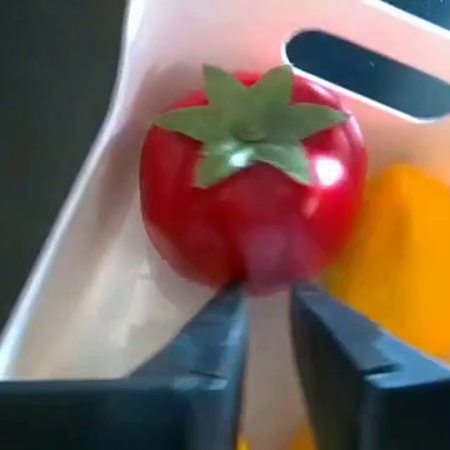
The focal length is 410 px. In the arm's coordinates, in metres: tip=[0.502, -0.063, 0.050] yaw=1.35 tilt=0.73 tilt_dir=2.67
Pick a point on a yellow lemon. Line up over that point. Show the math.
Yellow lemon: at (410, 264)
Spot straight below the gripper: (273, 295)
Gap right in the image ≈ 0.050 m
Gap up in the image ≈ 0.013 m
Image right, in the arm's axes = (cos(yaw), sin(yaw)) = (cos(1.35), sin(1.35)) = (0.219, 0.976)
Image up, in the arm's axes = (-sin(yaw), cos(yaw)) = (-0.976, 0.219)
Move = gap right · image right + gap up · image up = 0.050 · (0.219, 0.976) + 0.013 · (-0.976, 0.219) = (-0.002, 0.052) m
New position = tip + move = (0.502, -0.063) + (-0.002, 0.052) = (0.500, -0.011) m
Distance to move = √((-0.002)² + 0.052²) = 0.052 m
Already lined up (within 0.02 m)? 0.052 ≥ 0.02, so no
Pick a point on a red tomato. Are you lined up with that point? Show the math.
Red tomato: at (254, 176)
Spot straight below the gripper: (273, 295)
Gap right in the image ≈ -0.008 m
Gap up in the image ≈ 0.027 m
Image right, in the arm's axes = (cos(yaw), sin(yaw)) = (cos(1.35), sin(1.35)) = (0.219, 0.976)
Image up, in the arm's axes = (-sin(yaw), cos(yaw)) = (-0.976, 0.219)
Move = gap right · image right + gap up · image up = -0.008 · (0.219, 0.976) + 0.027 · (-0.976, 0.219) = (-0.028, -0.002) m
New position = tip + move = (0.502, -0.063) + (-0.028, -0.002) = (0.474, -0.065) m
Distance to move = √((-0.028)² + (-0.002)²) = 0.028 m
Lined up (within 0.02 m)? 0.028 ≥ 0.02, so no
